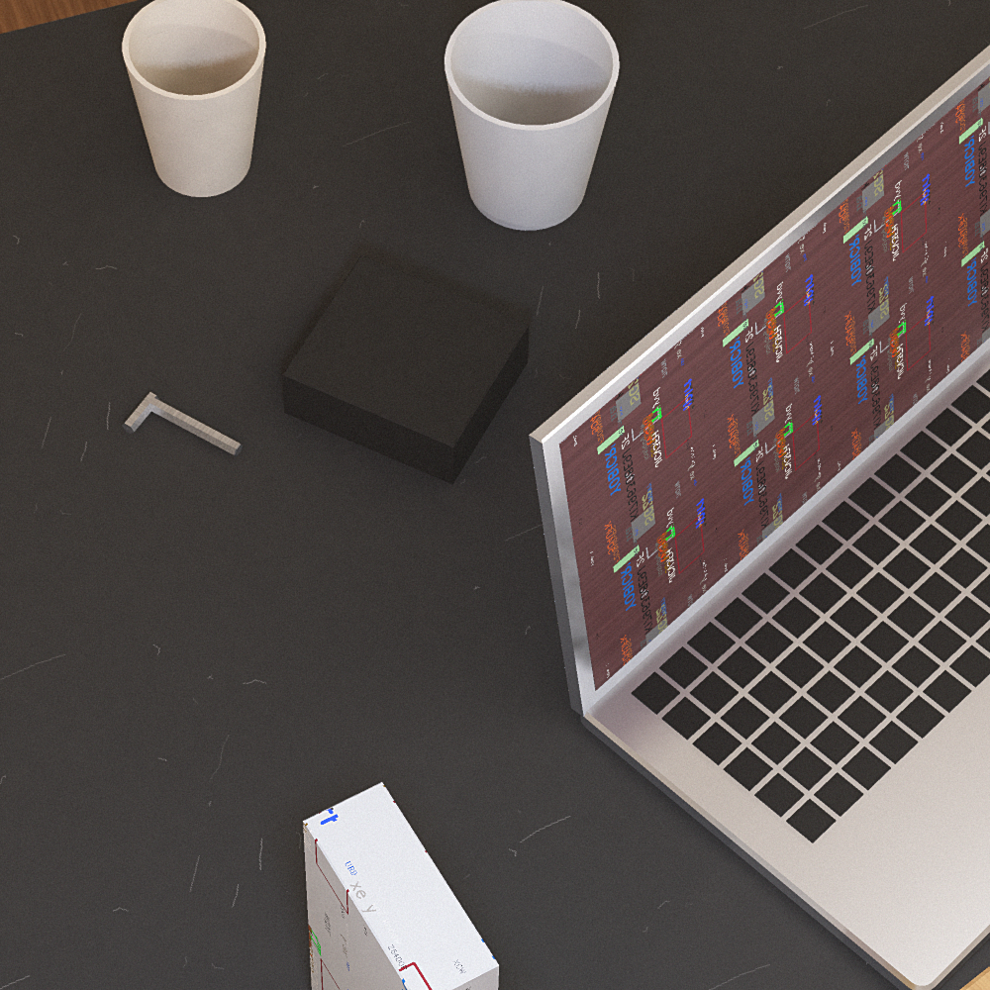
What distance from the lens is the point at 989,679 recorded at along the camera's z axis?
1.720 metres

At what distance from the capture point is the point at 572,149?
181.7 centimetres

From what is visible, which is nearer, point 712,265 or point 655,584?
point 655,584

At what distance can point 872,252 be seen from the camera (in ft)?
5.548

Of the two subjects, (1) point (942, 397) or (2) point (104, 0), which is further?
(2) point (104, 0)

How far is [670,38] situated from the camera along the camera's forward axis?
6.389 feet

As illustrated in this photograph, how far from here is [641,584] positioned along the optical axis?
168.5 centimetres

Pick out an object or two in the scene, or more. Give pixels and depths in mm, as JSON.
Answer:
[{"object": "hex key", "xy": [179, 420], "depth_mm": 1800}]

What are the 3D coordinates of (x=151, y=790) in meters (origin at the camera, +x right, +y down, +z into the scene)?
(-0.156, 0.134, 1.694)

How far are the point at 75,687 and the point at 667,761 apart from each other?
27.6 centimetres

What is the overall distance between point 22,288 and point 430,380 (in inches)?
8.65

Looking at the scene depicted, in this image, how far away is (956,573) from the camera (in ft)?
5.744

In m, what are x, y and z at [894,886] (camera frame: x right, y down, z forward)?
(0.178, 0.174, 1.660)

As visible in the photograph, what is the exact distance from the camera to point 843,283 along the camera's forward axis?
1.686 m

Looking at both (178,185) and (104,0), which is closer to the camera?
(178,185)

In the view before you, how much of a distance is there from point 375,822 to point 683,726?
254 millimetres

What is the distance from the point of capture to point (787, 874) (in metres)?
1.662

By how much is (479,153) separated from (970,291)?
24.9 centimetres
